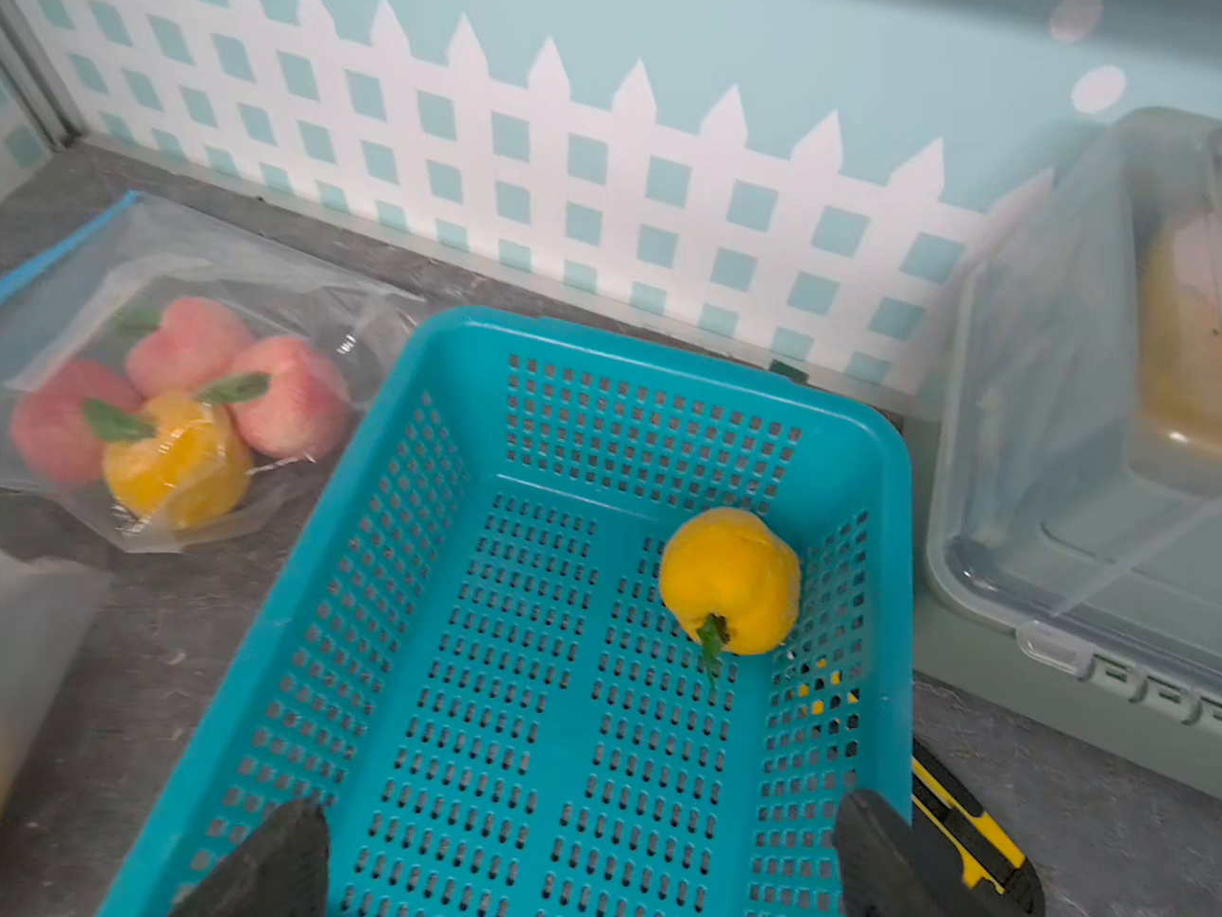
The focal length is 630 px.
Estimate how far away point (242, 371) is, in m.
0.39
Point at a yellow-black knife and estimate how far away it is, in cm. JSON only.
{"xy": [969, 836], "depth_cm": 31.3}
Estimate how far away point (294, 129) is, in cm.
53.8
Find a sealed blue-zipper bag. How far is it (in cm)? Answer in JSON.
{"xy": [154, 403], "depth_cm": 36.7}
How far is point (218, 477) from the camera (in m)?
0.35
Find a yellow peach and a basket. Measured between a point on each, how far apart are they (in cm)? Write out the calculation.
Yellow peach: at (733, 576), depth ≈ 32.4 cm
Basket: at (546, 727), depth ≈ 34.5 cm
Gap across the image ≈ 12.5 cm
Depth gap = 34.5 - 32.4 = 2.1 cm
Straight-line distance = √(gap across the image² + depth gap²) = √(12.5² + 2.1²) = 12.7 cm
